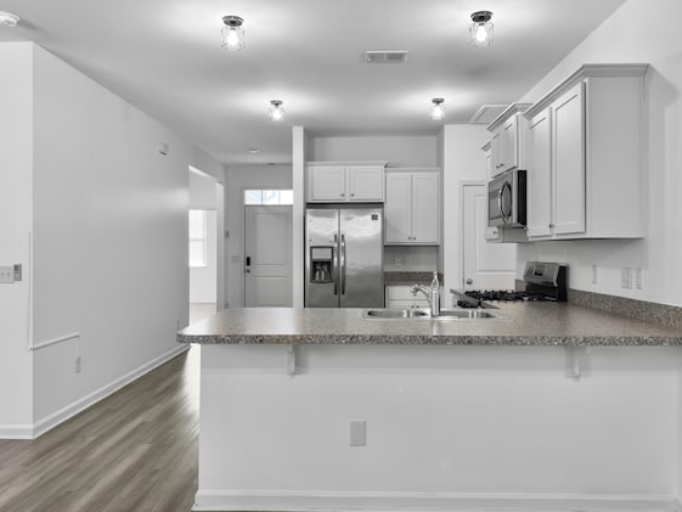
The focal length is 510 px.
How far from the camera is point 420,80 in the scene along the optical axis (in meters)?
4.25

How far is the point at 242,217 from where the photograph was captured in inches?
346

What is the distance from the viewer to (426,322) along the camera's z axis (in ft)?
8.32

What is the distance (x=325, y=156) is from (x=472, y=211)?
6.48ft

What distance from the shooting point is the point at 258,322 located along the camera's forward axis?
8.39 feet

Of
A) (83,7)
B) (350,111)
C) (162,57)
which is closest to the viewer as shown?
(83,7)

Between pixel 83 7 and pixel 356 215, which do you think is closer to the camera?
pixel 83 7

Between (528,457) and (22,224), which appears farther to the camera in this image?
(22,224)

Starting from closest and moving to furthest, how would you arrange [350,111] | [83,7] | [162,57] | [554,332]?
1. [554,332]
2. [83,7]
3. [162,57]
4. [350,111]

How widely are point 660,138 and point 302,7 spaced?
2059 millimetres

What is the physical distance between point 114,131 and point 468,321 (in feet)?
11.9

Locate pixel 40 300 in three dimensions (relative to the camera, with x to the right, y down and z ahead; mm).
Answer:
(-2076, 311, 3536)

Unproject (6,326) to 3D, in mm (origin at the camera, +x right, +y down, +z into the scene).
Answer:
(-2242, 473, 3430)

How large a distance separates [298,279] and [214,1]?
132 inches

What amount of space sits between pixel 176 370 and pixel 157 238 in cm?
142

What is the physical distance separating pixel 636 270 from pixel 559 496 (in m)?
1.25

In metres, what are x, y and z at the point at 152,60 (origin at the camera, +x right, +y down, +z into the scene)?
(-1.39, -1.45, 3.76)

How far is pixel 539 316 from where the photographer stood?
2.83m

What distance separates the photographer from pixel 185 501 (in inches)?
100

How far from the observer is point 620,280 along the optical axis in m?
2.94

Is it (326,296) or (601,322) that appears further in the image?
(326,296)

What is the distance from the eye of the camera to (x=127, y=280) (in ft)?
15.9

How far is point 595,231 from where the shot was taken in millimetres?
2650
